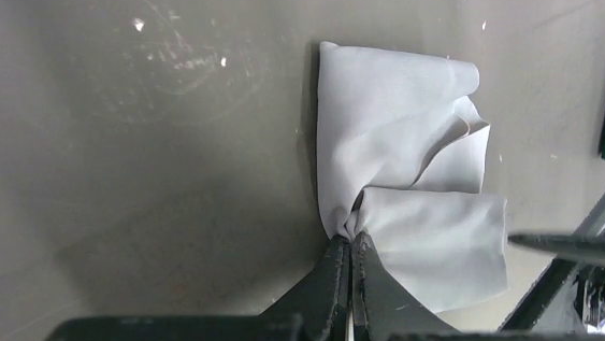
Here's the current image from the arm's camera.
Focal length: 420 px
In a straight line, how far is the small white cloth roll from the fingertips?
around 1.8 inches
